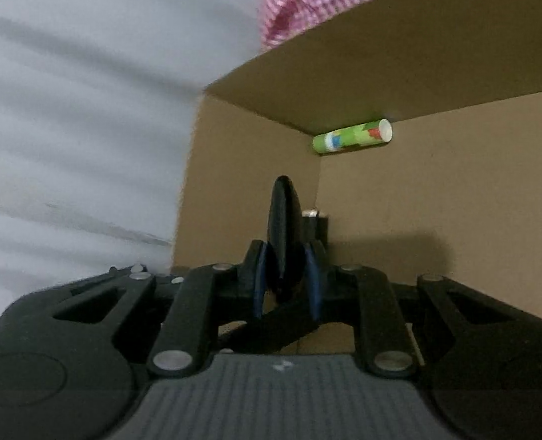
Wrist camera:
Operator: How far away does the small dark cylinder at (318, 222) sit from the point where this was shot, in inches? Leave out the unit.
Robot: 11.6
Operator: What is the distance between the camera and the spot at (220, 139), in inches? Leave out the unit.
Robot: 10.0
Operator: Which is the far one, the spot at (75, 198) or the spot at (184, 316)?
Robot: spot at (75, 198)
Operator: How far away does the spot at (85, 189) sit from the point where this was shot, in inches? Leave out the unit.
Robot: 40.6
